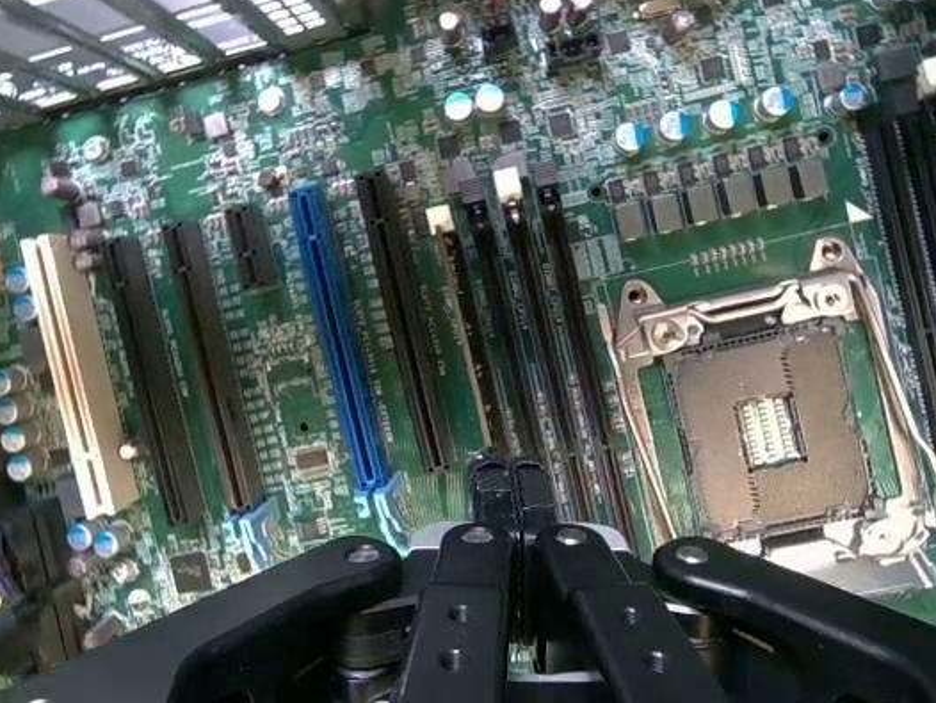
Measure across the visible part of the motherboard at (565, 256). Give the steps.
Physical size ≈ 27.1 cm
Endpoints: (3, 263), (904, 252)
Apparent size = √((904 − 3)² + (263 − 252)²) = 901 px
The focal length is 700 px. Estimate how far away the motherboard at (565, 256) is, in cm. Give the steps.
Depth = focal length × physical size / apparent size = 700 × 27.1 / 901 = 21.1 cm
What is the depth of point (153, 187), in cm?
21.7
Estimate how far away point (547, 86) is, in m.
0.205
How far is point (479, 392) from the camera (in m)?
0.208
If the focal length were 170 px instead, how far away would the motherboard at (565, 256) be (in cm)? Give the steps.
Depth = focal length × physical size / apparent size = 170 × 27.1 / 901 = 5.1 cm
